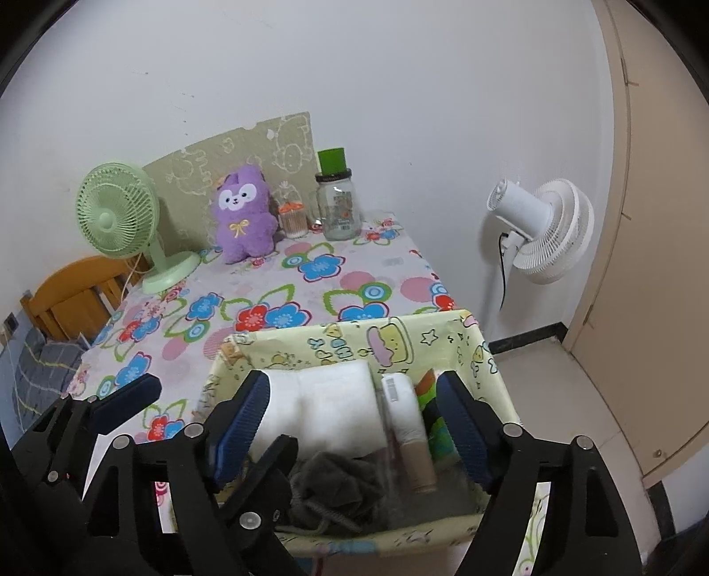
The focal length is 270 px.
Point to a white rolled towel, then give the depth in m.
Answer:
(328, 407), 0.169 m

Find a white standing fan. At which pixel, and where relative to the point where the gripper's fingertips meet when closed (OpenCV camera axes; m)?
[540, 226], offset (0.447, -0.222, 0.391)

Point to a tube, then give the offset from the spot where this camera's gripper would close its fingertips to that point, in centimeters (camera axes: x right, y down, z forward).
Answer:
(405, 425), offset (3.5, 4.7, 4.2)

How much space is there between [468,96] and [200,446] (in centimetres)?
79.1

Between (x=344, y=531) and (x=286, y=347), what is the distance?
0.455 feet

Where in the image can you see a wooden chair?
(75,293)

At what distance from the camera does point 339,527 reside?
0.105m

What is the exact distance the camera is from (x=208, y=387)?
164 mm

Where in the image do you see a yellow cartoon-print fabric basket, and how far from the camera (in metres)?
[355,346], 0.206 metres

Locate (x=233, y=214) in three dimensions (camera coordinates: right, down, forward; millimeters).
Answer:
(-249, -187, 513)

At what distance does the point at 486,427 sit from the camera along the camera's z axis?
74 millimetres

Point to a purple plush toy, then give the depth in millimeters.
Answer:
(243, 215), 515 millimeters

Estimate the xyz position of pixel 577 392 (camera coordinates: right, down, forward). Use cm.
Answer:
(100.5, 39.5, 86.1)

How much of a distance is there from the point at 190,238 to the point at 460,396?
2.485 ft

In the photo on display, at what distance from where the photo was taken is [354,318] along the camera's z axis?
1.167 ft

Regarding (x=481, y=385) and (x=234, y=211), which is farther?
(x=234, y=211)

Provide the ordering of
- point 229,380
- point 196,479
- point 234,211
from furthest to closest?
point 234,211 > point 229,380 > point 196,479

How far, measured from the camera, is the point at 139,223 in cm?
39.7

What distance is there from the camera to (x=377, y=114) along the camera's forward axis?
0.525 m

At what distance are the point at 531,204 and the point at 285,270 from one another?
1.848 ft

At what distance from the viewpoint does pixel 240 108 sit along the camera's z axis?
1.547 feet

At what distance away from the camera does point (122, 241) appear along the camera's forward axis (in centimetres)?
39.4

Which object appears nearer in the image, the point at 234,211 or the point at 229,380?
the point at 229,380
